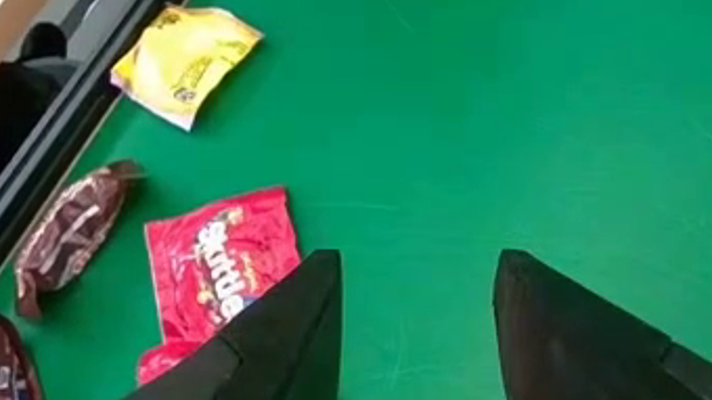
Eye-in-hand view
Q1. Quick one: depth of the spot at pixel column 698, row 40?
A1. About 0.309 m.

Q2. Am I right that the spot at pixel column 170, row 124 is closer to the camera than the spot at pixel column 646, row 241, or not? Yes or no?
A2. No.

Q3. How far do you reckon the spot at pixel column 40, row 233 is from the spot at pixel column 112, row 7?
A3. About 0.161 m.

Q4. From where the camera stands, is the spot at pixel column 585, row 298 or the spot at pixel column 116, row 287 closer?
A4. The spot at pixel column 585, row 298.

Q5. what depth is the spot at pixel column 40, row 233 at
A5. About 0.326 m.

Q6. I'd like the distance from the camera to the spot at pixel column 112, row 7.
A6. About 0.411 m.

